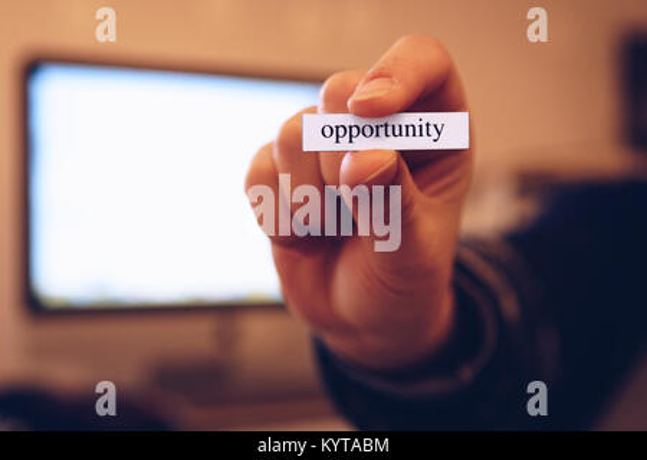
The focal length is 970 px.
the computer monitor span across ... 0.44 metres.
the computer monitor z distance from camera ... 1.27 metres.
